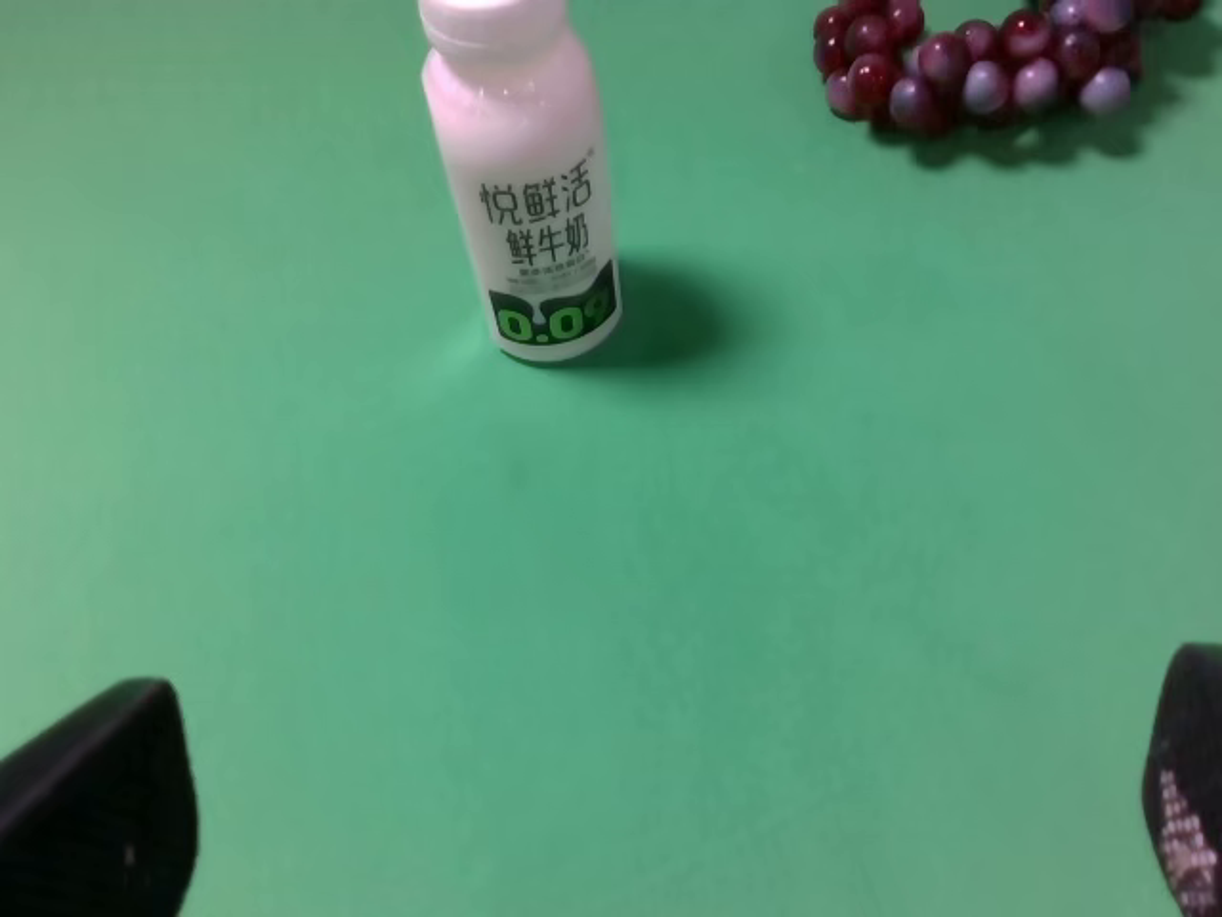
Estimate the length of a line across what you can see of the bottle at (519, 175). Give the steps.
Physical size ~ 4.7 cm
Opposite edges: (452, 190), (605, 156)
Apparent size = sqrt((605 - 452)**2 + (190 - 156)**2) = 157 px
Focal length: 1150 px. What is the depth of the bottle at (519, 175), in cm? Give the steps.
Depth = focal length * physical size / apparent size = 1150 * 4.7 / 157 = 34.4 cm
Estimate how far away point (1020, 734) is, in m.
0.312
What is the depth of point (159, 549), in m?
0.366
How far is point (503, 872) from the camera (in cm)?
29.9
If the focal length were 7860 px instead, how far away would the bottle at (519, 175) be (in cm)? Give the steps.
Depth = focal length * physical size / apparent size = 7860 * 4.7 / 157 = 235.3 cm
